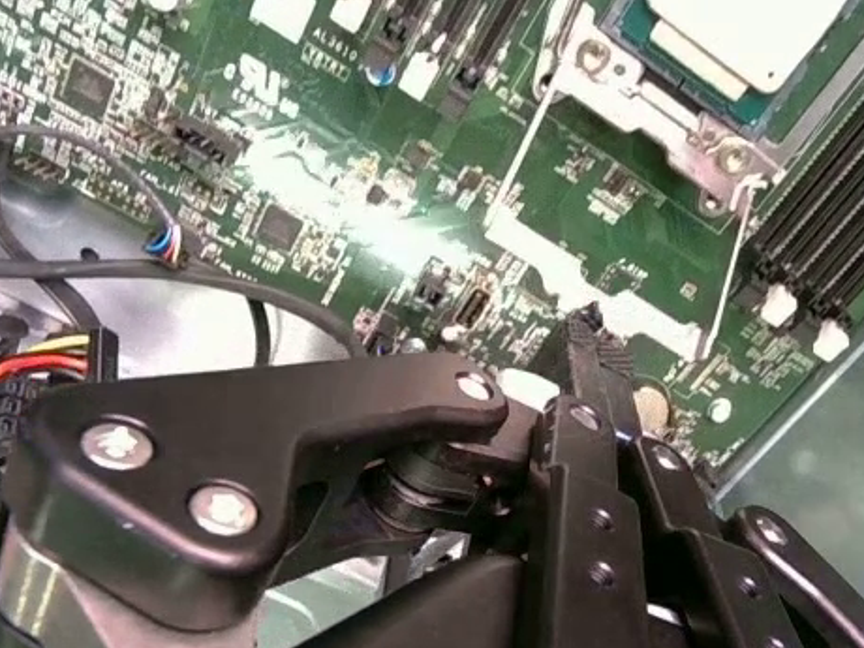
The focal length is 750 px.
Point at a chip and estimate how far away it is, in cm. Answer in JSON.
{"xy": [87, 92], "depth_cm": 19.5}
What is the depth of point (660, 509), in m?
0.112
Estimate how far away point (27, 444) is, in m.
0.066
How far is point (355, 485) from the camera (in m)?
0.111
